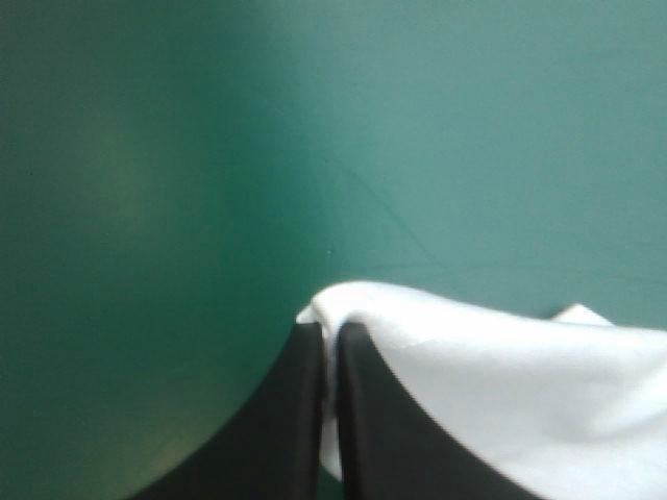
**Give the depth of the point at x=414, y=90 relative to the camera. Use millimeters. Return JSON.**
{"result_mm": 268}

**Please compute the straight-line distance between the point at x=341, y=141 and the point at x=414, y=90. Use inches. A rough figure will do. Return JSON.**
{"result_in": 2}

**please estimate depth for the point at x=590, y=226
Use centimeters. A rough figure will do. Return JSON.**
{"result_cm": 24}

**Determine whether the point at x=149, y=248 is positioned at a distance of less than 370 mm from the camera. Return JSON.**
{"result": true}

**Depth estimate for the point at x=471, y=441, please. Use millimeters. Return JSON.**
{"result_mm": 215}

